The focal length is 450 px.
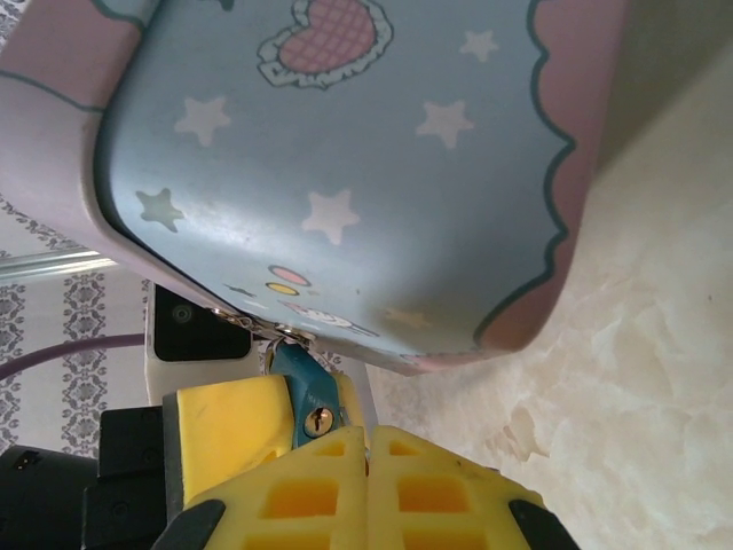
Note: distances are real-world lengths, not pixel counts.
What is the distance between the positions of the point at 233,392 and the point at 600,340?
12.9 centimetres

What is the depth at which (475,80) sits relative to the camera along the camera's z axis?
0.06 m

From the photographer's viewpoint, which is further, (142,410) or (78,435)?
(78,435)

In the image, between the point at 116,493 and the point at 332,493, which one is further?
the point at 116,493

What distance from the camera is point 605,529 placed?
0.18m

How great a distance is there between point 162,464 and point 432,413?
0.28 meters

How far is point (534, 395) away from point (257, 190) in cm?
19.6

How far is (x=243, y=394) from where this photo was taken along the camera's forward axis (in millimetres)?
119

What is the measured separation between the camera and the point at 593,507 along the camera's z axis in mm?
184

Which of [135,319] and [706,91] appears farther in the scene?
[135,319]

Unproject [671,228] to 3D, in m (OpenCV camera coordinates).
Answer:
(0.086, -0.014, 0.126)

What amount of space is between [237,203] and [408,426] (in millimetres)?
491

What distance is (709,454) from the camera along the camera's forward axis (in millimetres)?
126

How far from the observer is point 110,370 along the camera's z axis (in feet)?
2.55

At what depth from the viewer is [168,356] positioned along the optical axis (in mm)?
185

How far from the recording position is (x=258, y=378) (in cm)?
12.0

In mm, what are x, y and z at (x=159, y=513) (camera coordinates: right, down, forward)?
(-72, 81, 155)
